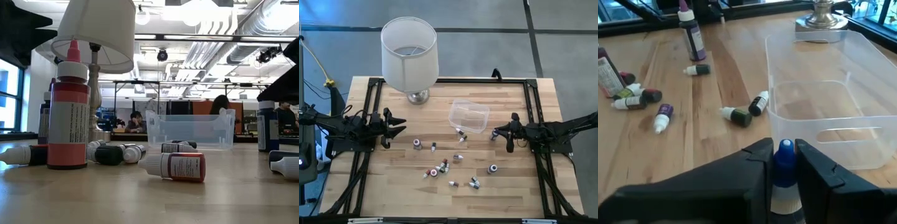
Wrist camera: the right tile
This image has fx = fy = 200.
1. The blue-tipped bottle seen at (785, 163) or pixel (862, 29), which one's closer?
The blue-tipped bottle seen at (785, 163) is nearer the lens.
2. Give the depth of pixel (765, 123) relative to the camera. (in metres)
Maybe 0.268 metres.
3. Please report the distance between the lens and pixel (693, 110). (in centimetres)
That's 30.6 centimetres.
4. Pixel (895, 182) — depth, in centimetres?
It's roughly 18.3 centimetres from the lens.
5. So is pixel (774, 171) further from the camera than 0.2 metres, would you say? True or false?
false
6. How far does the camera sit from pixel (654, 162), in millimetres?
The camera is 240 millimetres from pixel (654, 162).
